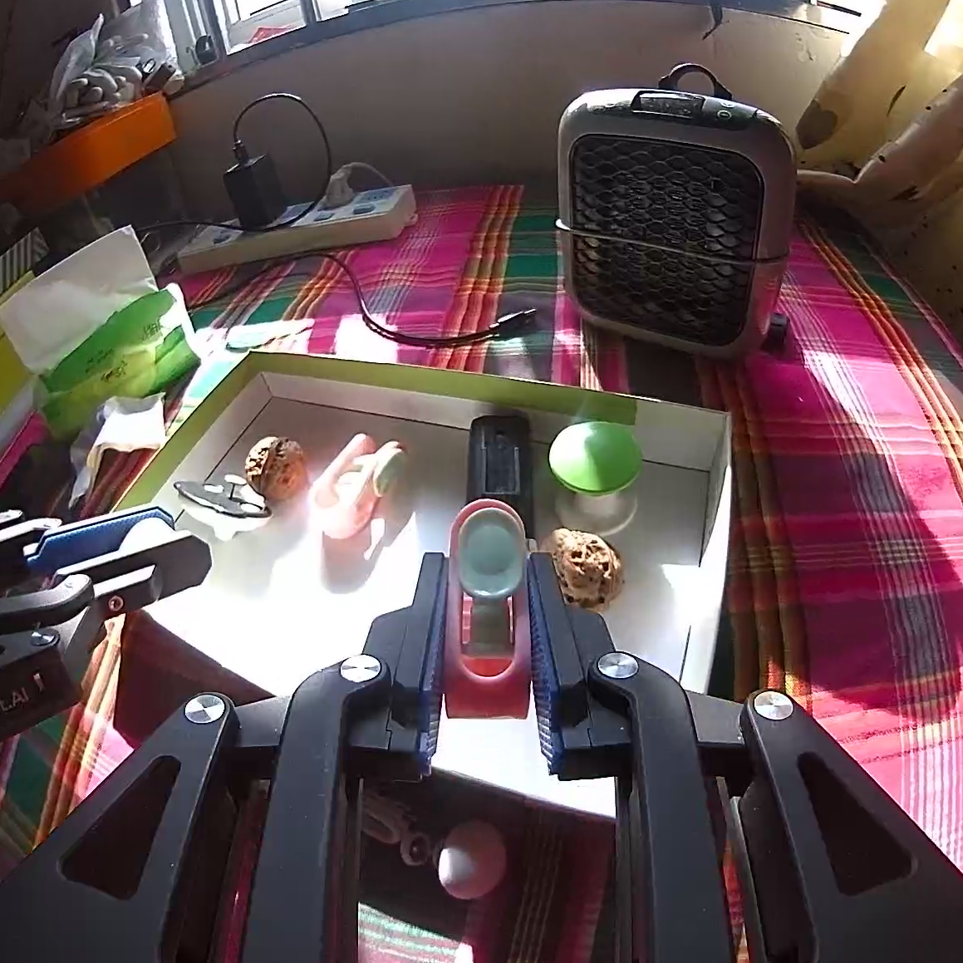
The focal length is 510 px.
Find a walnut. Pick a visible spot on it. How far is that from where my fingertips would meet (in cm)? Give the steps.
Where the fingertips would meet: pixel (484, 581), depth ≈ 12.9 cm
Walnut: pixel (588, 567), depth ≈ 15.3 cm
Ahead = object depth − fingertip depth = 15.3 − 12.9 = 2.4 cm
Right of the fingertips ≈ 3.3 cm
Down from the fingertips ≈ 0.3 cm
Distance = √(ahead² + right² + down²) = √(2.4² + 3.3² + 0.3²) = 4.1 cm
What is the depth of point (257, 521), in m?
0.208
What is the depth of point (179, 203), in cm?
57.6
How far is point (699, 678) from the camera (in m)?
0.124
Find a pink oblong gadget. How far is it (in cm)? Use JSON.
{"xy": [482, 687], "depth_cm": 9.8}
